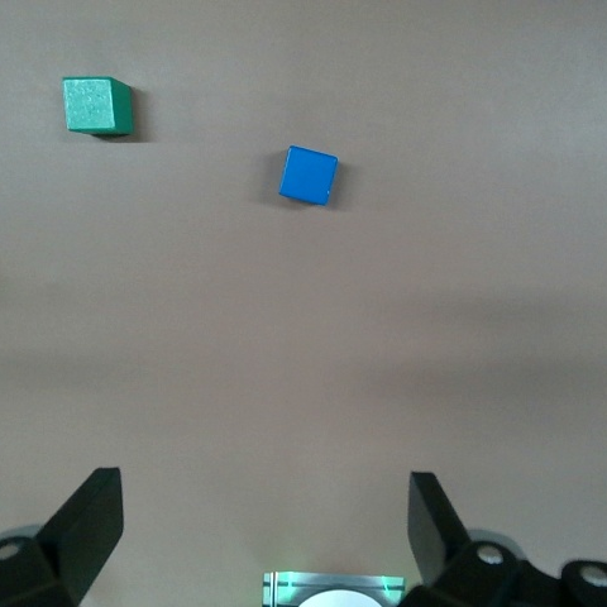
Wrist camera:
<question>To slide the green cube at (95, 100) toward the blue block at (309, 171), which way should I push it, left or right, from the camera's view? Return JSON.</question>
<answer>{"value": "right"}</answer>
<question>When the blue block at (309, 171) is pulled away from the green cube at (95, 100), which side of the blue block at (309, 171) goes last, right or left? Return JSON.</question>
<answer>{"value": "left"}</answer>
